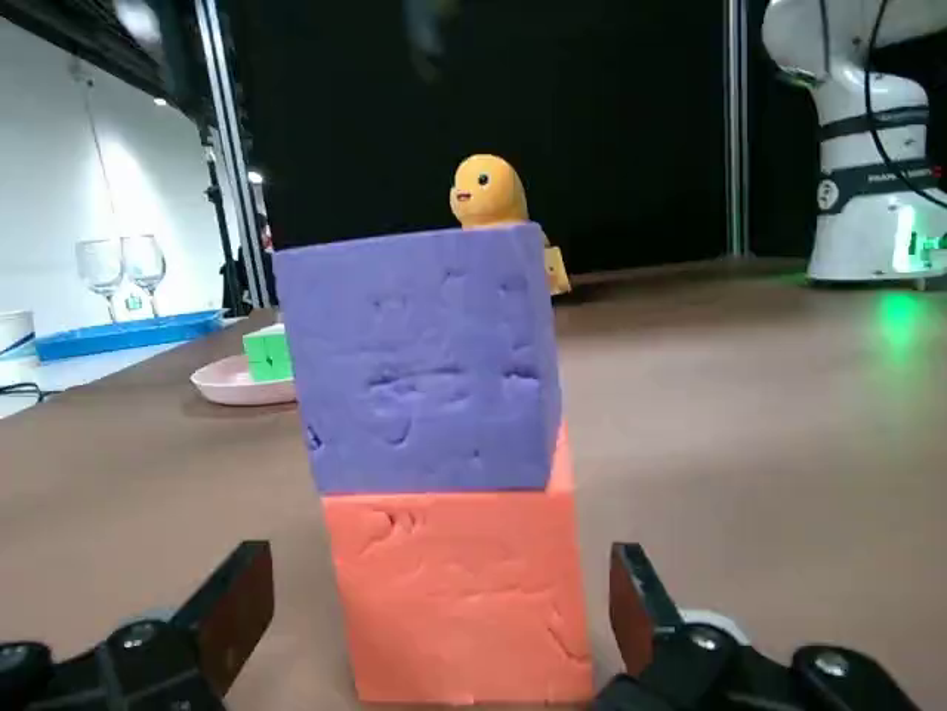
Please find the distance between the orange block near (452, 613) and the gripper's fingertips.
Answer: I estimate 17 mm.
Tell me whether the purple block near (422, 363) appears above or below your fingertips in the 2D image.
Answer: The purple block near (422, 363) appears above the fingertips in the 2D image.
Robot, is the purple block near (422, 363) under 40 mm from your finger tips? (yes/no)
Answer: no
